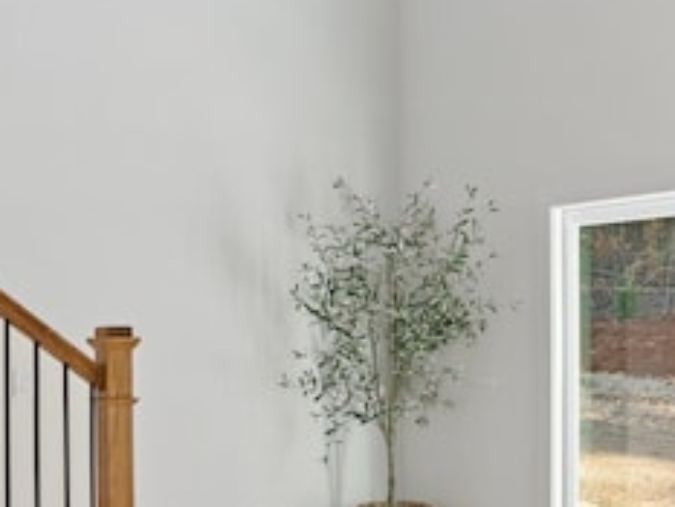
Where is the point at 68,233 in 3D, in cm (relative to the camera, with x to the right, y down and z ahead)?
(-118, -8, 417)

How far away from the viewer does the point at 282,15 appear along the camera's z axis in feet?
16.3

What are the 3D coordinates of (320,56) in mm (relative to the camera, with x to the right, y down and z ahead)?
(-83, -1039, 5106)

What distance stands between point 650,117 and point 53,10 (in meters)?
2.66

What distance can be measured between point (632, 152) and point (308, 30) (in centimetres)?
187

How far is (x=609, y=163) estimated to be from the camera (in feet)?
14.0

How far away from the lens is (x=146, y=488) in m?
4.32

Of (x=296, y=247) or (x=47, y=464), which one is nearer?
(x=47, y=464)

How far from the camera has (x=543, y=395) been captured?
4.53 metres

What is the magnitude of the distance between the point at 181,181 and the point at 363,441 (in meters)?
1.77

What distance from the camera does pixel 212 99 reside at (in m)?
4.68

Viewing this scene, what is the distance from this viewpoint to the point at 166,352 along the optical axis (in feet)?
14.6

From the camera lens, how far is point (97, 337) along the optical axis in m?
3.00

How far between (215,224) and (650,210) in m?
2.08

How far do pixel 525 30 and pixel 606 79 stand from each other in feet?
1.94

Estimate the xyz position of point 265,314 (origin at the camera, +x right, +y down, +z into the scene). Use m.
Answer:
(-0.37, 0.33, 4.78)

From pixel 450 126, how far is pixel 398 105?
1.42ft

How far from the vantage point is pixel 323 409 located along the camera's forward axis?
493 cm

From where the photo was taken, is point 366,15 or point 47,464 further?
point 366,15

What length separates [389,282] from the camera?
505 cm
